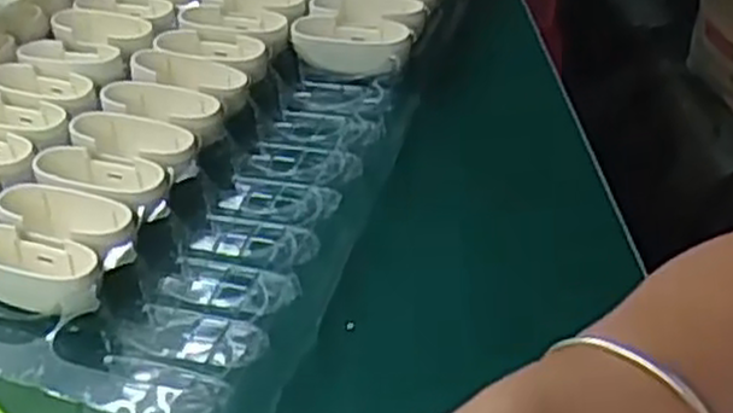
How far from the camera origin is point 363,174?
0.460m

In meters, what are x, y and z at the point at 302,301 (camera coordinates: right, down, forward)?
(-0.028, 0.039, 0.392)

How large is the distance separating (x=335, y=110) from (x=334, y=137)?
28 millimetres

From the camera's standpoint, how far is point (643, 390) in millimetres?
275

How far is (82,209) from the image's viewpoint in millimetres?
419

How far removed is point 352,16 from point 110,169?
0.593 ft

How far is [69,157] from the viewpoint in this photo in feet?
1.450

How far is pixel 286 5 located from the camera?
55.3 cm

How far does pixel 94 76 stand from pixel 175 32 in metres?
0.061

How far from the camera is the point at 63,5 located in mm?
570

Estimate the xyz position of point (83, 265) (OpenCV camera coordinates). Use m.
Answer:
(-0.123, 0.025, 0.389)

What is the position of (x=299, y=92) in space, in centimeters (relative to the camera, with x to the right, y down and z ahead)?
(-3.9, -6.6, 52.4)

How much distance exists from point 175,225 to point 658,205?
3.526ft

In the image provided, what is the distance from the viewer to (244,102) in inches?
19.36

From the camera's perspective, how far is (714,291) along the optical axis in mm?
330

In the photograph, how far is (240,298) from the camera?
0.393 meters
